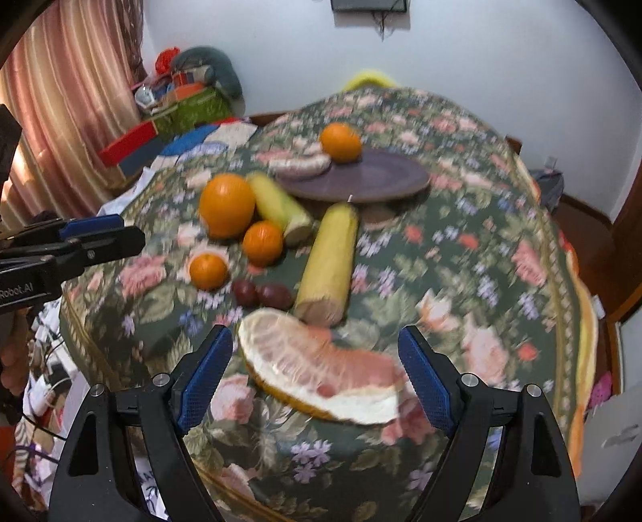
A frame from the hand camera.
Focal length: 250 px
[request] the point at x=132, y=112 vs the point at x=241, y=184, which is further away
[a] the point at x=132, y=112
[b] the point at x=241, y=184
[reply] a
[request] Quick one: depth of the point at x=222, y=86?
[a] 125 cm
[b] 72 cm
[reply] a
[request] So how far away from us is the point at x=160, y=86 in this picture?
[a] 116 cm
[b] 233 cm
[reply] a
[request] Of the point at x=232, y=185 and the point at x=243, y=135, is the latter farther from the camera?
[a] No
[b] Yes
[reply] b
